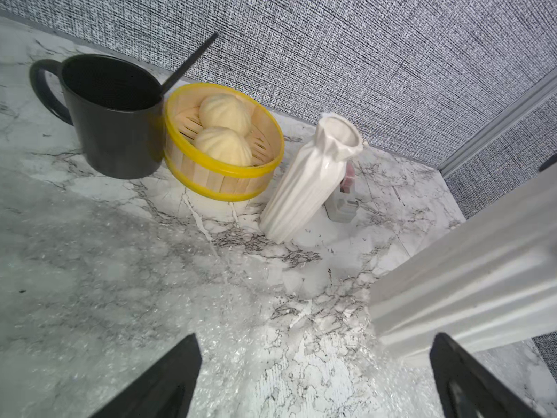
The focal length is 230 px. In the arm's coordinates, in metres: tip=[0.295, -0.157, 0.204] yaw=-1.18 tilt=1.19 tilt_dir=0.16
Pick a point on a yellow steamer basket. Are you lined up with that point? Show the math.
Yellow steamer basket: pixel (222, 177)
Spot straight below the gripper: (213, 381)
Error right in the picture ≈ -0.045 m, ignoring height (the point only appears right of the landing spot because of the viewpoint)
Error up in the picture ≈ 0.198 m
Picture right, in the arm's axes = (cos(yaw), sin(yaw)) = (cos(-1.18), sin(-1.18)) = (0.381, -0.925)
Picture up, in the arm's axes = (-sin(yaw), cos(yaw)) = (0.925, 0.381)
Move = error right × picture right + error up × picture up = -0.045 × (0.381, -0.925) + 0.198 × (0.925, 0.381) = (0.166, 0.117) m
Goal = tip + move = (0.295, -0.157) + (0.166, 0.117) = (0.461, -0.040) m
Length of the move = √(0.166² + 0.117²) = 0.203 m
Lined up (within 0.02 m)? 0.203 ≥ 0.02, so no
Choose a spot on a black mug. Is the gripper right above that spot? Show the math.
Black mug: pixel (114, 119)
Spot straight below the gripper: (213, 381)
Error right in the picture ≈ -0.153 m
Error up in the picture ≈ 0.183 m
Picture right, in the arm's axes = (cos(yaw), sin(yaw)) = (cos(-1.18), sin(-1.18)) = (0.381, -0.925)
Picture up, in the arm's axes = (-sin(yaw), cos(yaw)) = (0.925, 0.381)
Move = error right × picture right + error up × picture up = -0.153 × (0.381, -0.925) + 0.183 × (0.925, 0.381) = (0.111, 0.211) m
Goal = tip + move = (0.295, -0.157) + (0.111, 0.211) = (0.406, 0.054) m
Length of the move = √(0.111² + 0.211²) = 0.238 m
Lined up (within 0.02 m)? 0.238 ≥ 0.02, so no
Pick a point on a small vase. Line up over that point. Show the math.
Small vase: pixel (306, 180)
Spot straight below the gripper: (213, 381)
Error right in the picture ≈ 0.033 m
Error up in the picture ≈ 0.159 m
Picture right, in the arm's axes = (cos(yaw), sin(yaw)) = (cos(-1.18), sin(-1.18)) = (0.381, -0.925)
Picture up, in the arm's axes = (-sin(yaw), cos(yaw)) = (0.925, 0.381)
Move = error right × picture right + error up × picture up = 0.033 × (0.381, -0.925) + 0.159 × (0.925, 0.381) = (0.160, 0.030) m
Goal = tip + move = (0.295, -0.157) + (0.160, 0.030) = (0.455, -0.127) m
Length of the move = √(0.160² + 0.030²) = 0.163 m
Lined up before the move (within 0.02 m)? 0.163 ≥ 0.02, so no
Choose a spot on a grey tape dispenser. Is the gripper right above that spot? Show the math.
Grey tape dispenser: pixel (342, 206)
Spot straight below the gripper: (213, 381)
Error right in the picture ≈ 0.150 m
Error up in the picture ≈ 0.235 m
Picture right, in the arm's axes = (cos(yaw), sin(yaw)) = (cos(-1.18), sin(-1.18)) = (0.381, -0.925)
Picture up, in the arm's axes = (-sin(yaw), cos(yaw)) = (0.925, 0.381)
Move = error right × picture right + error up × picture up = 0.150 × (0.381, -0.925) + 0.235 × (0.925, 0.381) = (0.275, -0.049) m
Goal = tip + move = (0.295, -0.157) + (0.275, -0.049) = (0.570, -0.206) m
Length of the move = √(0.275² + (-0.049)²) = 0.279 m
Lined up (within 0.02 m)? 0.279 ≥ 0.02, so no
